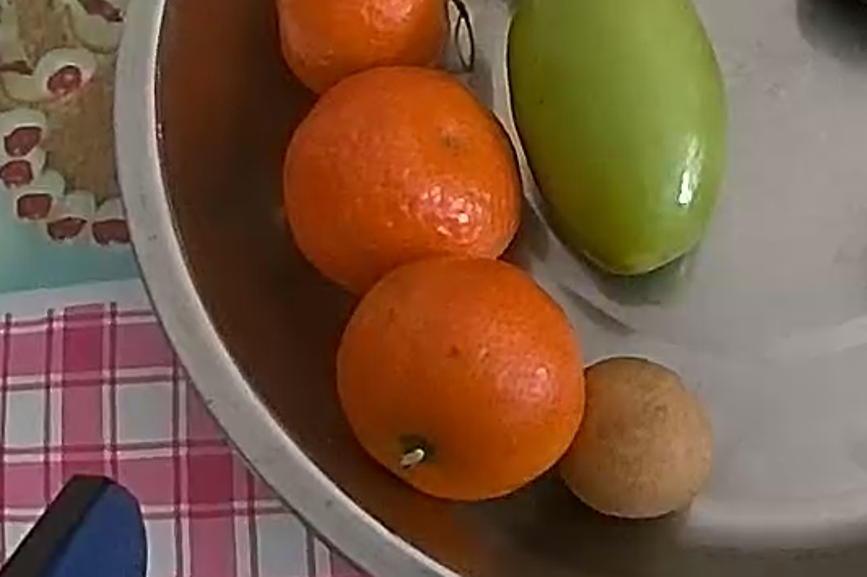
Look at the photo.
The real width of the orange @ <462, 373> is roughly 35 millimeters.
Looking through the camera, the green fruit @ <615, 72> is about 156 millimeters away.
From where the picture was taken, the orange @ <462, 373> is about 132 millimeters away.
